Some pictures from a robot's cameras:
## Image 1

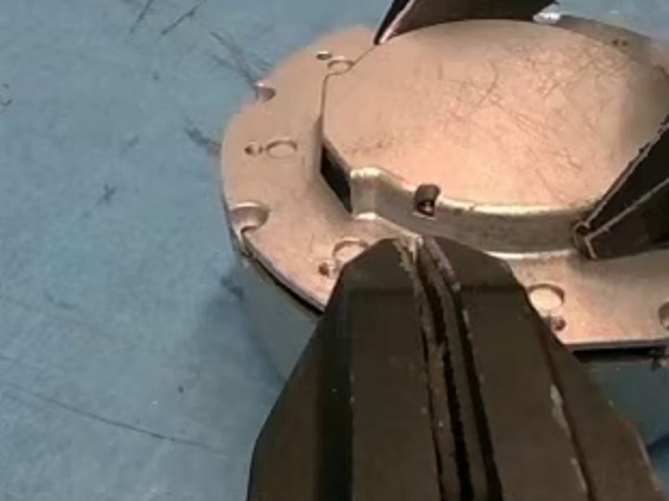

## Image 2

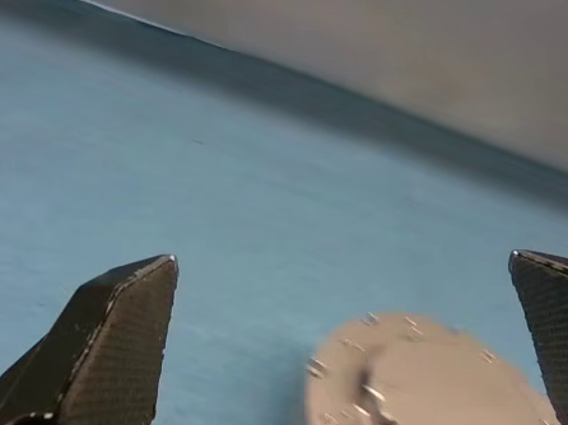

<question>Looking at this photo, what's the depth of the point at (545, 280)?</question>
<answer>8.9 cm</answer>
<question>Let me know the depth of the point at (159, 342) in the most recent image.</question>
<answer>9.5 cm</answer>
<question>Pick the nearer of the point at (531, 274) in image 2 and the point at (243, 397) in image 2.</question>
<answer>the point at (531, 274) in image 2</answer>
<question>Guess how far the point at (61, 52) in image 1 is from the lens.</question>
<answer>22.4 cm</answer>
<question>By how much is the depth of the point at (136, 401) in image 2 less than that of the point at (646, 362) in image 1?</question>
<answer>3.5 cm</answer>
